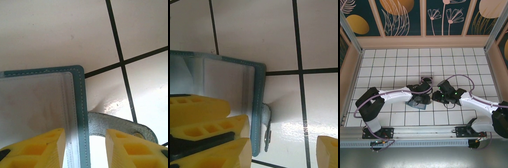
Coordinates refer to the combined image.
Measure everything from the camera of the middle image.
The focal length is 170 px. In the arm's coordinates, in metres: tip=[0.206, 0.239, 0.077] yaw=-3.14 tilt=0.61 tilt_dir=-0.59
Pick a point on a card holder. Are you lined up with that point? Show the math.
Card holder: pixel (227, 78)
Where the gripper would land if lowered vertically: (321, 111)
Gap right in the image ≈ -0.102 m
Gap up in the image ≈ 0.026 m
Image right, in the arm's axes = (cos(yaw), sin(yaw)) = (cos(-3.14), sin(-3.14)) = (-1.000, -0.002)
Image up, in the arm's axes = (-sin(yaw), cos(yaw)) = (0.002, -1.000)
Move = gap right × image right + gap up × image up = -0.102 × (-1.000, -0.002) + 0.026 × (0.002, -1.000) = (0.102, -0.026) m
New position = tip + move = (0.206, 0.239) + (0.102, -0.026) = (0.308, 0.213) m
Length of the move = √(0.102² + (-0.026)²) = 0.105 m
Lined up (within 0.02 m)? 0.105 ≥ 0.02, so no
